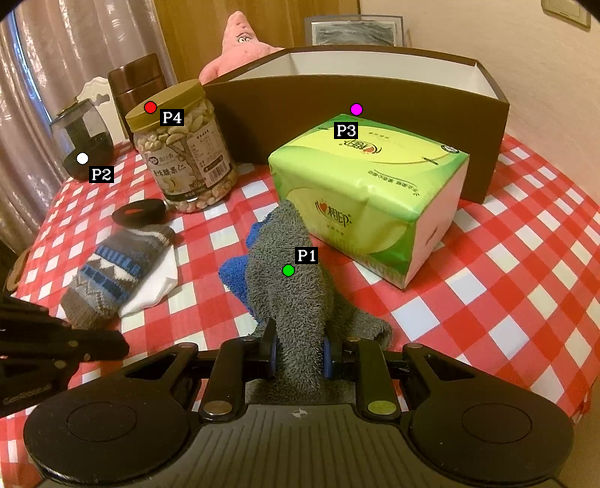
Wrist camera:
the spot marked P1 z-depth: 13.1 cm
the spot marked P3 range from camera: 23.7 cm
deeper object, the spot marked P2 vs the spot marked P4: the spot marked P2
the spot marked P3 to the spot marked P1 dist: 19.2 cm
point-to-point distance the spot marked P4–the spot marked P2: 35.0 cm
